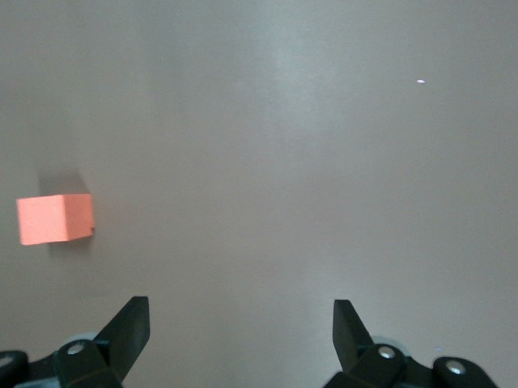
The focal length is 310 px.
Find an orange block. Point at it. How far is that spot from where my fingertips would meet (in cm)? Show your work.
Where the fingertips would meet: at (241, 315), depth ≈ 16.4 cm
Orange block: at (55, 218), depth ≈ 39.9 cm
Forward = object depth − fingertip depth = 39.9 − 16.4 = 23.5 cm
Right of the fingertips ≈ -25.4 cm
Down from the fingertips ≈ -3.5 cm
Straight-line distance = √(forward² + right² + down²) = √(23.5² + (-25.4)² + (-3.5)²) = 34.8 cm
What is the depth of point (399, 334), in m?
0.428
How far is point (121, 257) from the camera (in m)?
0.453
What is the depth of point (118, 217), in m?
0.451
